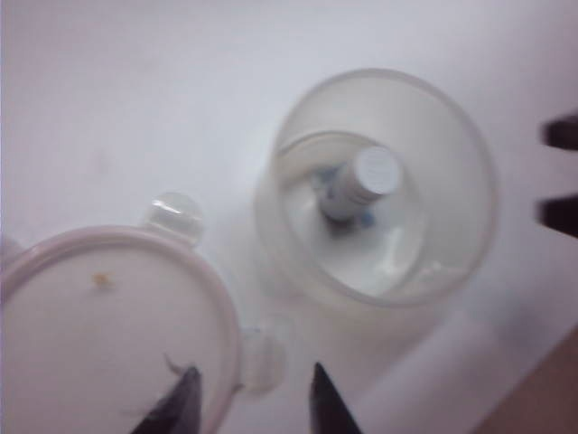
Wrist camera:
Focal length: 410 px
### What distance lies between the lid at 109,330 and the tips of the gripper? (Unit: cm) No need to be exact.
19 cm

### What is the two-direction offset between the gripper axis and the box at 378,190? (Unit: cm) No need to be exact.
Right: 6 cm, then down: 3 cm

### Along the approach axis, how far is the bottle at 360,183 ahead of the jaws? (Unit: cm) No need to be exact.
17 cm

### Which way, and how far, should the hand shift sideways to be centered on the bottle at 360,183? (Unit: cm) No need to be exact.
Right: 5 cm

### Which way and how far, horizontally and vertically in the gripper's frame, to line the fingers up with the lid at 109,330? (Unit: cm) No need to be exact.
Left: 11 cm, then down: 10 cm

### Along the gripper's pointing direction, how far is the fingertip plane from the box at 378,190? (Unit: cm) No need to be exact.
17 cm

